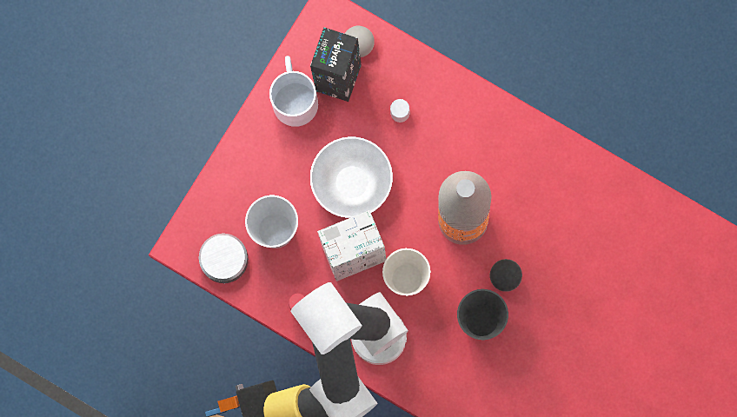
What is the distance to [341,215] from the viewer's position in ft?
13.324

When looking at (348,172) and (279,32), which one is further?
(279,32)

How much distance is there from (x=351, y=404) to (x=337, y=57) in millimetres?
674

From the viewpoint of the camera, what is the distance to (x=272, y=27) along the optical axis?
4987 millimetres

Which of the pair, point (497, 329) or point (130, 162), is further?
point (130, 162)

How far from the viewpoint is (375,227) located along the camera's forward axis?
394.2 centimetres

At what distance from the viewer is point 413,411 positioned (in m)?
4.051

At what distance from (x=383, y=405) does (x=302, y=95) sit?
3.066 feet

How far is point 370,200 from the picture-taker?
4105 millimetres

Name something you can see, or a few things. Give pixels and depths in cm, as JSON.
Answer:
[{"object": "box", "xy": [352, 245], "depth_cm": 393.7}, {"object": "bottle", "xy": [464, 207], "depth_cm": 383.7}]

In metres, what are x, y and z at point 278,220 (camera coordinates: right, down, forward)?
(-0.159, 0.021, 4.111)

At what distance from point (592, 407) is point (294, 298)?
552 millimetres

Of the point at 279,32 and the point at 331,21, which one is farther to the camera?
the point at 279,32

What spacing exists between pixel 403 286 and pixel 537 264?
238 mm

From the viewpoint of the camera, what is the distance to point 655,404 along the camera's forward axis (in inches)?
159.12

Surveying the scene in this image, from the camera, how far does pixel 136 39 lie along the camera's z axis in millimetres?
4990

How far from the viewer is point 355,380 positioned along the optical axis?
3560 mm

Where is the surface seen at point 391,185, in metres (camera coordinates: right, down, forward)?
(0.040, -0.040, 4.068)
